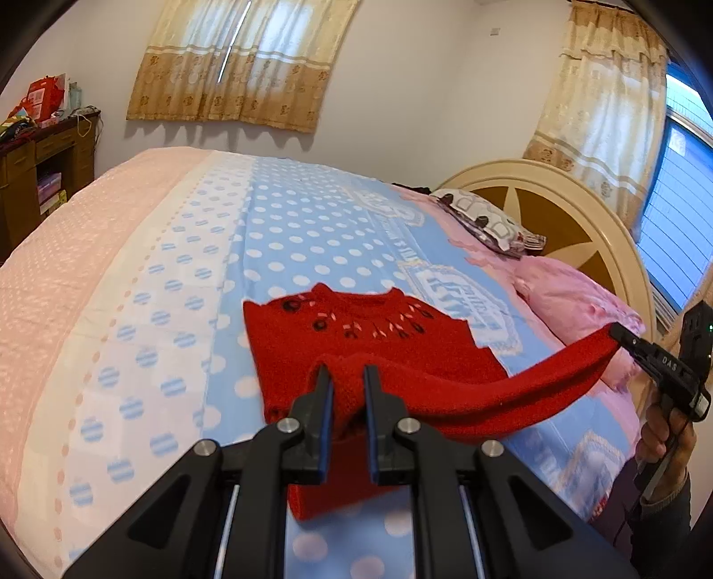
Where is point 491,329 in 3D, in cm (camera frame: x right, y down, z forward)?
(32.4, 5.9, 55.8)

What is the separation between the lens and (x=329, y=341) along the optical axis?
0.377 m

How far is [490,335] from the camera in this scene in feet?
1.761

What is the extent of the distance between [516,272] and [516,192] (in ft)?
2.552

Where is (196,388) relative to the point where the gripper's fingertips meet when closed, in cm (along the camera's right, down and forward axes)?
(-16.9, 6.0, 12.9)

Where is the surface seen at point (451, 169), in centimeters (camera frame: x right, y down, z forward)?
(77.0, -100.7, 176.9)

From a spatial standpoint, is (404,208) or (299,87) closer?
(404,208)

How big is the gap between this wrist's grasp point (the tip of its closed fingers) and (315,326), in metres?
0.270

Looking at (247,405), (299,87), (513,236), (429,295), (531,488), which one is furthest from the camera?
(299,87)

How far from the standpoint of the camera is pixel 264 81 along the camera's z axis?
4.518 ft

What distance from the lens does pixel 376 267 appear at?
0.590 m

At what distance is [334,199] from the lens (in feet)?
2.840

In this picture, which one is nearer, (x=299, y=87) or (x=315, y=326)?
(x=315, y=326)

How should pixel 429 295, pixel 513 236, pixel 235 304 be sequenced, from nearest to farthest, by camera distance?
pixel 235 304
pixel 429 295
pixel 513 236

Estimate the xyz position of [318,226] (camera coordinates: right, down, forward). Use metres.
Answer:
(-0.077, -0.193, 0.664)

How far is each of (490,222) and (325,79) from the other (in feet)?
5.096

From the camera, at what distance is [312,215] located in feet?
2.332

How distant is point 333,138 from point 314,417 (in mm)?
2236

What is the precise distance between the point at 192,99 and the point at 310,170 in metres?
1.251

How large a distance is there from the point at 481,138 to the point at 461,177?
34.1 centimetres

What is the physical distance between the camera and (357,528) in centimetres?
18.5

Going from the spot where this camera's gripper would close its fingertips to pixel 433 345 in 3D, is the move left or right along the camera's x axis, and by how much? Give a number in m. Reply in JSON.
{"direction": "right", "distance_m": 0.140}

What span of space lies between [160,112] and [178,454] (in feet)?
7.250

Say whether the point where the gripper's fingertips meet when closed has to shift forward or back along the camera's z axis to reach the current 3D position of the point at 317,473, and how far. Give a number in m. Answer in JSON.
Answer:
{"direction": "back", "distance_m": 0.067}

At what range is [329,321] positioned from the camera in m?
0.414

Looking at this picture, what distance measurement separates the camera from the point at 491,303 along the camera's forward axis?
661mm

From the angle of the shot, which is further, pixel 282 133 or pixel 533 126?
pixel 282 133
